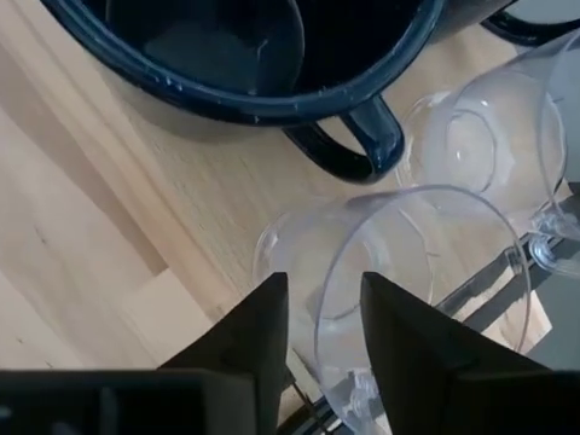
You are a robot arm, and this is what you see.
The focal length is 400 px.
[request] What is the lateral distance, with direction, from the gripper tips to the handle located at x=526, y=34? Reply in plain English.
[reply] For the fingers to line up with the handle located at x=526, y=34, the hand should shift 10.6 cm right.
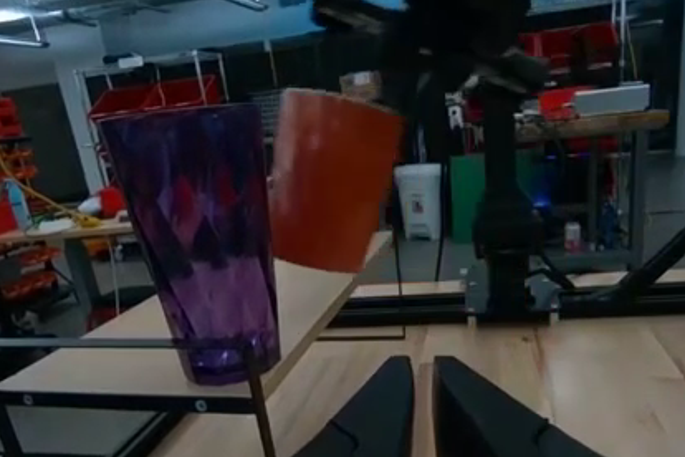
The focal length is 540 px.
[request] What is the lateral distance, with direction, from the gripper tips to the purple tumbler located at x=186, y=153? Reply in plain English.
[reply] For the fingers to line up with the purple tumbler located at x=186, y=153, the hand should shift 11.2 cm left.
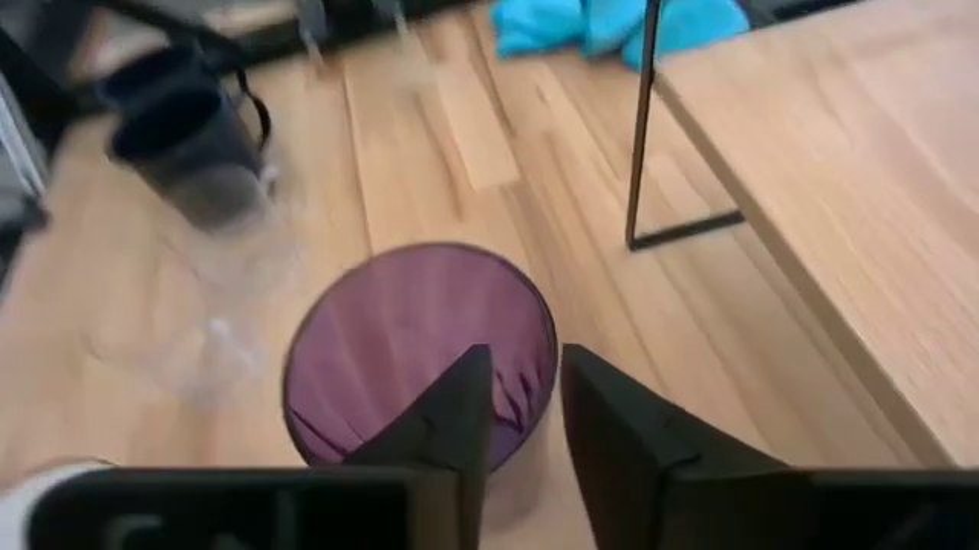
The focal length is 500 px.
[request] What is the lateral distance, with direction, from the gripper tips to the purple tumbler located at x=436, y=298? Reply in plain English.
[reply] For the fingers to line up with the purple tumbler located at x=436, y=298, the hand should shift 3.0 cm left.
